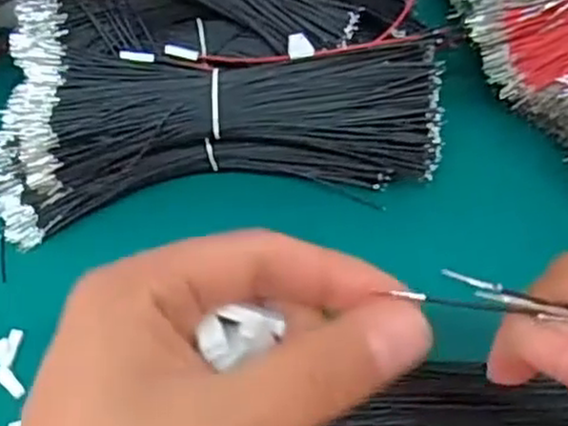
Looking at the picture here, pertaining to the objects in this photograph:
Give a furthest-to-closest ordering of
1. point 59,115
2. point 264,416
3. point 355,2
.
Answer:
point 355,2 > point 59,115 > point 264,416

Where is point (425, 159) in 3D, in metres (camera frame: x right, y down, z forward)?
(0.076, -0.029, 0.408)

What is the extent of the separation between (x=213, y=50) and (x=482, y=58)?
0.16m

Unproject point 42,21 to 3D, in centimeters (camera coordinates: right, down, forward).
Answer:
(-14.1, -11.2, 41.6)

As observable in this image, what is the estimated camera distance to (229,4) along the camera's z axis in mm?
422

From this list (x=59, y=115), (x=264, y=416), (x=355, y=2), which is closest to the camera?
(x=264, y=416)

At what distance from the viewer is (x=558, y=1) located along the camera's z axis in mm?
425

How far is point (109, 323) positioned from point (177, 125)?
226mm

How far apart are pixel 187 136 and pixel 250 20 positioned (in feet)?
0.28

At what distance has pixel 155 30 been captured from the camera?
0.43 meters

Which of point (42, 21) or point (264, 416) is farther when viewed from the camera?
point (42, 21)

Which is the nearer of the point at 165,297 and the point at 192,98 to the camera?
the point at 165,297

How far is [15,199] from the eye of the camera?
1.330 ft

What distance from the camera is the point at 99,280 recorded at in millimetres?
181

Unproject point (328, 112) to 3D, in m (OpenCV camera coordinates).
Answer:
(0.023, -0.053, 0.396)

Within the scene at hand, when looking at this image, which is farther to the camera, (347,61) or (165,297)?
(347,61)

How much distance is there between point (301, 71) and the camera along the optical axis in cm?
39.7

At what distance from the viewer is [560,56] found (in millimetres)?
444

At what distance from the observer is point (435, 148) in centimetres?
40.8

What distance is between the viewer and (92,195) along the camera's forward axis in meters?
0.41

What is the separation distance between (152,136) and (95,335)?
0.23m

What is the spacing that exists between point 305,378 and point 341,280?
0.113 ft
